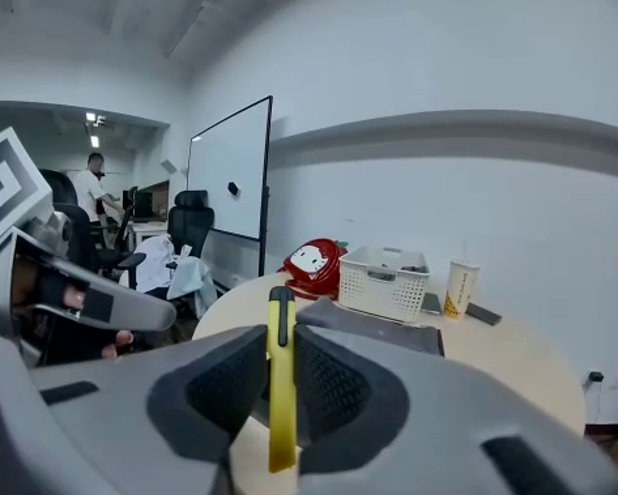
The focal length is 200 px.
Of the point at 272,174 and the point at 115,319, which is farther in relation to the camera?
the point at 272,174

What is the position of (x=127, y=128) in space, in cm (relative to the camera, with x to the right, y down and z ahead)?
(-480.4, -316.6, 338.5)

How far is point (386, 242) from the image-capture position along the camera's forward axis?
0.991 meters

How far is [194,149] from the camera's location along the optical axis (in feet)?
5.164

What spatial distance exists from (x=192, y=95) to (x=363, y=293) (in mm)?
3036

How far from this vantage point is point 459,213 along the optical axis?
783 mm

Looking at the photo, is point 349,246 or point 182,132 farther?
point 182,132

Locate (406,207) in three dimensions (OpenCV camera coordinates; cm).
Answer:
(47.9, -18.9, 91.4)

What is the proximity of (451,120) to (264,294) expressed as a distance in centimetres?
105.1

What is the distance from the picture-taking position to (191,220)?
1.418m

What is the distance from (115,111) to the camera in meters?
1.355

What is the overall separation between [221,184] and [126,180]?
5.354 m

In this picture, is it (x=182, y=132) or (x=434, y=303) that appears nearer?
(x=434, y=303)

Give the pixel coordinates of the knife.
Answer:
[278,385]

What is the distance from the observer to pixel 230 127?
3.973 feet

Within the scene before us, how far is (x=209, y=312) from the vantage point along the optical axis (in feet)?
1.500

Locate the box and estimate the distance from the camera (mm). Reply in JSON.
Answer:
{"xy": [379, 290], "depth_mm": 515}

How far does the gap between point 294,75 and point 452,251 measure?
136.2 cm

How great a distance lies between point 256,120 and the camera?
105.5 cm
